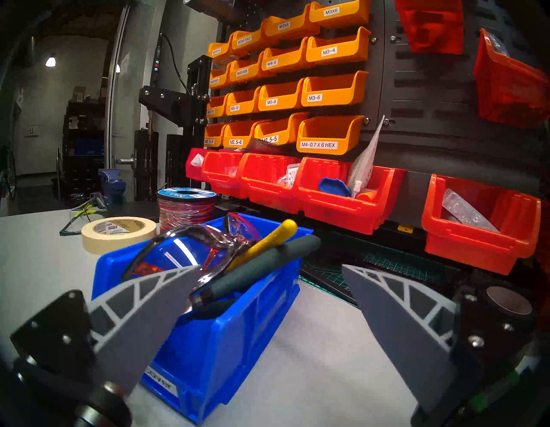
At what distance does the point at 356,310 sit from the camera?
0.217 meters

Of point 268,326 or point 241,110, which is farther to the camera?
point 241,110

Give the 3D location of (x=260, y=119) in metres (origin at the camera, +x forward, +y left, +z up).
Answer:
(0.480, 0.026, 0.216)

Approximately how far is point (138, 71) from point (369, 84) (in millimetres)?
1111

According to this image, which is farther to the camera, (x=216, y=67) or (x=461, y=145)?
(x=216, y=67)

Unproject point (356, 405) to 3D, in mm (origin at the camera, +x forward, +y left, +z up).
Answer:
(115, -56, -129)

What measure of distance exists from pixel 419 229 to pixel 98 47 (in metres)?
5.593

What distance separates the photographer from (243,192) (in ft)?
1.056

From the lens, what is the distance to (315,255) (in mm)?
344

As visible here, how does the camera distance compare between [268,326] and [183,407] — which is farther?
[268,326]

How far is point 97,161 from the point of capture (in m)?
3.219

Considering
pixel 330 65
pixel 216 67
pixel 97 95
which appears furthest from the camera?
pixel 97 95

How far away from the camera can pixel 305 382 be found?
0.435ft

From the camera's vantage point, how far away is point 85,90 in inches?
113.79

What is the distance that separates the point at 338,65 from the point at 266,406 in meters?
0.487

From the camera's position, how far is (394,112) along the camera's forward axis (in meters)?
0.323

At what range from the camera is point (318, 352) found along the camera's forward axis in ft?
0.528

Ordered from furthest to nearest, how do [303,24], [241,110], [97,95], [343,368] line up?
[97,95], [241,110], [303,24], [343,368]

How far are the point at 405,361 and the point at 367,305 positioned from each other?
0.092 ft

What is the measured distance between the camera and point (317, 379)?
0.136 m

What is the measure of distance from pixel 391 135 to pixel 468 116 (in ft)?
0.405

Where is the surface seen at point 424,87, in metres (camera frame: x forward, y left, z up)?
(0.286, -0.244, 0.197)

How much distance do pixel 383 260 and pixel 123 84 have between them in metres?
1.711
